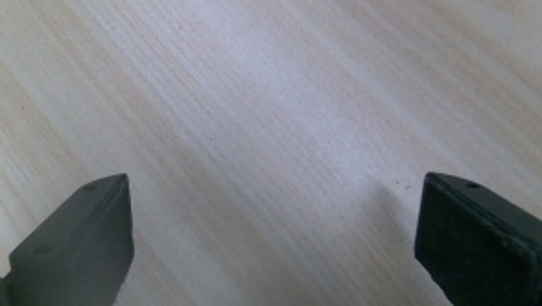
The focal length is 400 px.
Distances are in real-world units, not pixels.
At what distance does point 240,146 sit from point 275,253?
34 mm

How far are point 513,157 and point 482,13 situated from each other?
4.5 cm

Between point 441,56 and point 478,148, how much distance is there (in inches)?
1.17

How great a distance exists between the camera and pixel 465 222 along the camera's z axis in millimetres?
80

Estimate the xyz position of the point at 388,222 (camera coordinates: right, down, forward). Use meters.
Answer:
(0.034, 0.020, 0.119)

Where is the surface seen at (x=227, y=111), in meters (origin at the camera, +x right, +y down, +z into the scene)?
(-0.014, -0.013, 0.123)

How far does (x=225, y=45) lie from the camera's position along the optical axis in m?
0.13

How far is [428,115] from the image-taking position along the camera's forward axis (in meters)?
0.12

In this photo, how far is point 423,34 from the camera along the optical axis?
0.13 m

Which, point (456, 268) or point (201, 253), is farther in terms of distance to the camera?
point (201, 253)

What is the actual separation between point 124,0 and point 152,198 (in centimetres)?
6.5

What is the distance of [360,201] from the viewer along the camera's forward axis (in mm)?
120

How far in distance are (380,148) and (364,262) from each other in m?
0.03

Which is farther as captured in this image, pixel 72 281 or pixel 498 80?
pixel 498 80

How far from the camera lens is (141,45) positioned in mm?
126

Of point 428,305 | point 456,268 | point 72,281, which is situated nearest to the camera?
point 72,281

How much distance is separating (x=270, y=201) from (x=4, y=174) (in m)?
0.08

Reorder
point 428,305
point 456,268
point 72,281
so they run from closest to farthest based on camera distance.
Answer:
point 72,281 → point 456,268 → point 428,305

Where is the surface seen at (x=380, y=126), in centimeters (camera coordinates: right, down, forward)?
(3.2, -0.8, 12.3)

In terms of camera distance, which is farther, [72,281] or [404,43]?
[404,43]

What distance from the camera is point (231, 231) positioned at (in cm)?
11.8

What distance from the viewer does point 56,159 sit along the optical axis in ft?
0.40

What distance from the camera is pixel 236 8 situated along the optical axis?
129 millimetres
